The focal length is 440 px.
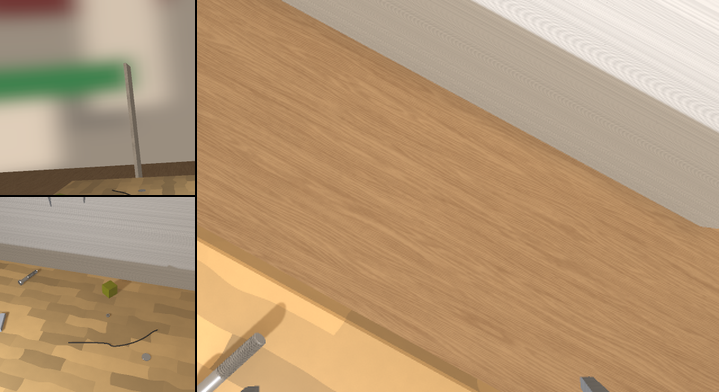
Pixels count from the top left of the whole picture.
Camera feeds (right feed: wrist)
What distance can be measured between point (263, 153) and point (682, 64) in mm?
893

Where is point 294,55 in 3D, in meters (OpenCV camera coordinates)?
(-0.381, -0.326, 1.022)

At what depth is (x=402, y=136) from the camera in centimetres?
102.8

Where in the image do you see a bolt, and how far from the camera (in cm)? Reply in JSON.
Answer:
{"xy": [219, 374], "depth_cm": 33.3}

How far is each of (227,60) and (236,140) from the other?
7.47 inches

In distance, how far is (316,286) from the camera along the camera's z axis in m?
1.03

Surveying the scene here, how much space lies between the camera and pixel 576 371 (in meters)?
1.04

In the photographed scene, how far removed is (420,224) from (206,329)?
0.69 metres

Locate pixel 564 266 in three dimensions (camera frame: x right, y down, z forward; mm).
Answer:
(244, 162, 1038)

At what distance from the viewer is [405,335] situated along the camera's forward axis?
103.1cm

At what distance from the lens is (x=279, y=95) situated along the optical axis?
3.354 ft

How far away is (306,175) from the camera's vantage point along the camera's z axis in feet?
3.36

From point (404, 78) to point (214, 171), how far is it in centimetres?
49.7

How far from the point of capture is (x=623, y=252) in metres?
1.04

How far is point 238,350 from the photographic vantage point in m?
0.33
